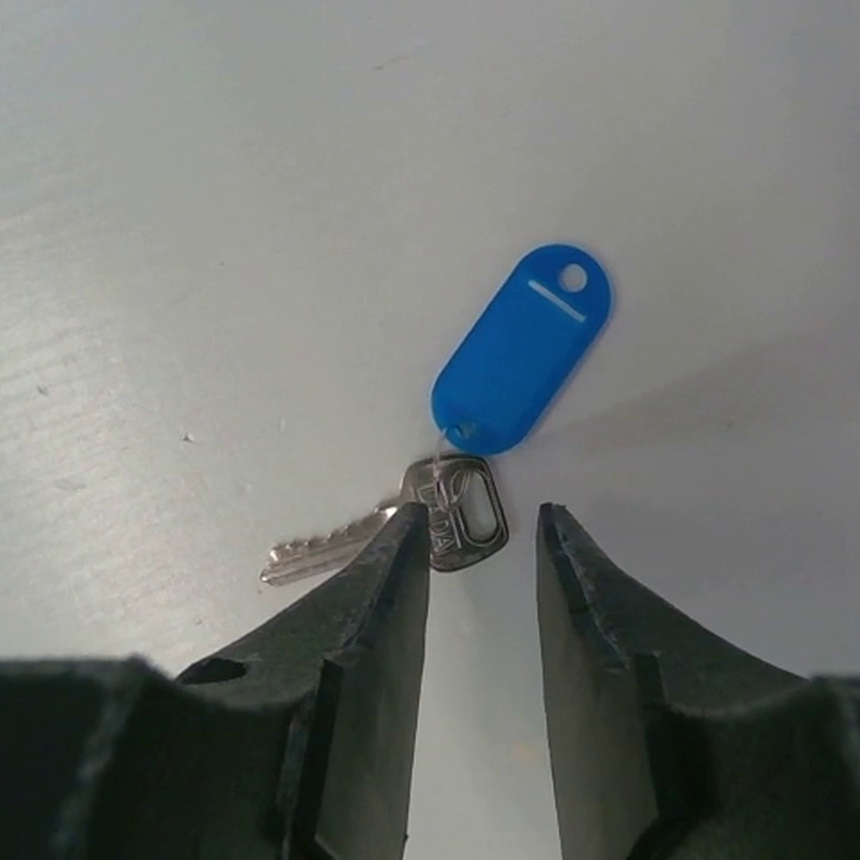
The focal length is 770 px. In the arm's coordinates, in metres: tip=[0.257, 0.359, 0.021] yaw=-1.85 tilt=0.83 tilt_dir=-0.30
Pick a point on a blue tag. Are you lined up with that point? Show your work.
Blue tag: pixel (524, 348)
Spot straight below the gripper: (479, 505)
Offset right in the picture ~ 0.010 m
Offset up in the picture ~ 0.034 m
Picture right, in the arm's axes = (cos(yaw), sin(yaw)) = (cos(-1.85), sin(-1.85)) = (-0.276, -0.961)
Picture up, in the arm's axes = (-sin(yaw), cos(yaw)) = (0.961, -0.276)
Move = offset right * picture right + offset up * picture up = 0.010 * (-0.276, -0.961) + 0.034 * (0.961, -0.276) = (0.030, -0.019) m
New position = tip + move = (0.257, 0.359) + (0.030, -0.019) = (0.287, 0.340) m
Distance to move = sqrt(0.030**2 + (-0.019)**2) = 0.036 m
Lined up (within 0.02 m)? 0.036 >= 0.02, so no
